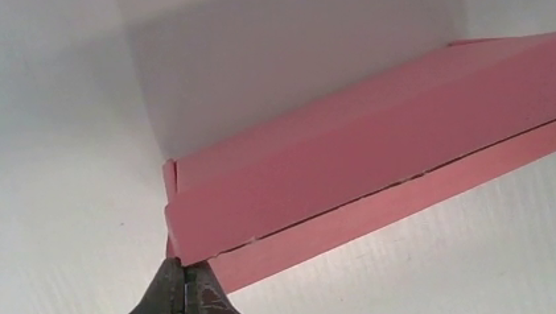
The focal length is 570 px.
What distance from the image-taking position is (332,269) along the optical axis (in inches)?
10.13

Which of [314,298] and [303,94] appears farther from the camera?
[314,298]

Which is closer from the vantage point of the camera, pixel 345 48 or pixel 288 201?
pixel 288 201

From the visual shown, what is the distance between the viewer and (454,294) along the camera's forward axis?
26.7cm

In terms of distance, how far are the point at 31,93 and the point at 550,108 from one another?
18.4cm

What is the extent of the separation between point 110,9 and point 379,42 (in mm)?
108

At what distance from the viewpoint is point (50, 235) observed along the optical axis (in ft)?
0.780

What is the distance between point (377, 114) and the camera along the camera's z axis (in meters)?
0.159

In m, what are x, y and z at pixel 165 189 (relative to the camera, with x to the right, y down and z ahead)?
(-0.048, 0.014, 0.239)

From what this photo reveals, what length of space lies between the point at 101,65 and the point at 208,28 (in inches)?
1.80

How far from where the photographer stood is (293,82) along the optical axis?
23.8cm

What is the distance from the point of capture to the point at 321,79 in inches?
9.41

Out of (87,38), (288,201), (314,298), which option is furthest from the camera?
(314,298)

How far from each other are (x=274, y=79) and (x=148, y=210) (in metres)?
0.077

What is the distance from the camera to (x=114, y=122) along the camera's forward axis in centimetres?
23.1

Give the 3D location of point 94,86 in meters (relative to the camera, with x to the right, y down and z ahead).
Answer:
(-0.076, -0.029, 0.227)

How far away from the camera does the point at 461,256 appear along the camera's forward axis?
264 mm

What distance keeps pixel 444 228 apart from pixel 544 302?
6.1 centimetres

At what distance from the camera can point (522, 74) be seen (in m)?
0.158

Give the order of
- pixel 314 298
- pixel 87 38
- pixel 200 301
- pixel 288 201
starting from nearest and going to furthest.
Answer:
pixel 200 301, pixel 288 201, pixel 87 38, pixel 314 298

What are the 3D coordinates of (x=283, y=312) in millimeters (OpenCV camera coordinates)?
(2, 71, 259)

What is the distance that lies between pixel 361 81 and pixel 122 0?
0.331 ft
